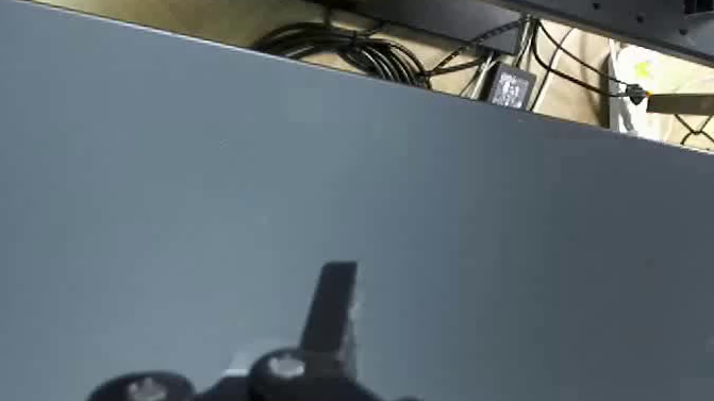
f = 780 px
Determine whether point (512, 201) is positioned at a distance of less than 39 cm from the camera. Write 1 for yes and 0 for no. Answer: 0
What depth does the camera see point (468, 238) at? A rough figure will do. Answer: 52 cm.
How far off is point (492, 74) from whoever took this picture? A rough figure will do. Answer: 146 cm.
